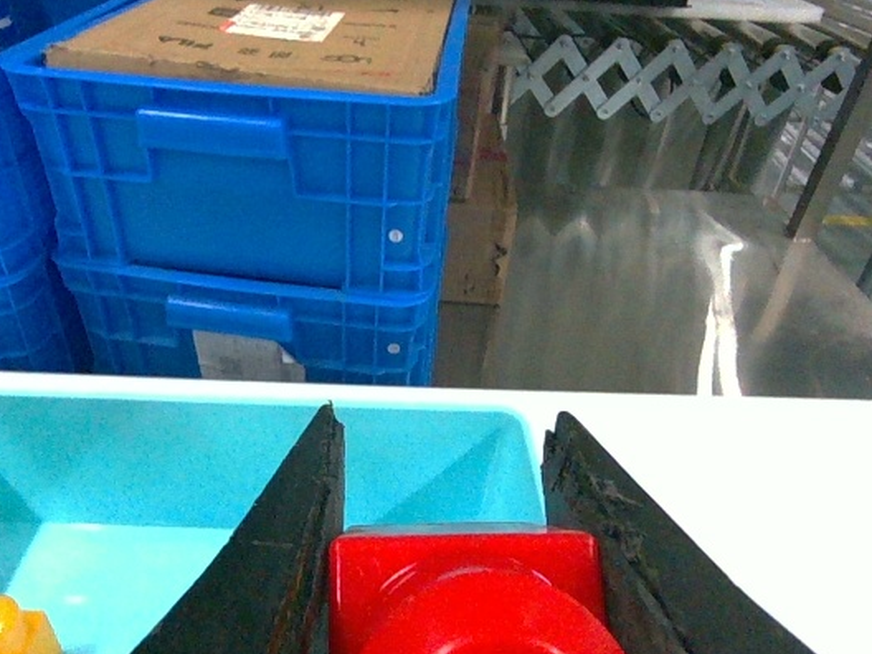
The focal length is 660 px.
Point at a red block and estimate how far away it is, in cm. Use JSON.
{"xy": [446, 592], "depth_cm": 6.6}
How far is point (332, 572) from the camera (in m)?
0.080
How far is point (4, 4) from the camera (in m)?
0.724
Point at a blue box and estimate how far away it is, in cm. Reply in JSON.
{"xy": [86, 509], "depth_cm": 38.7}
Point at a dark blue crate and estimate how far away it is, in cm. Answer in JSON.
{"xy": [142, 312], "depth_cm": 55.8}
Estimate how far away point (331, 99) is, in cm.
43.2
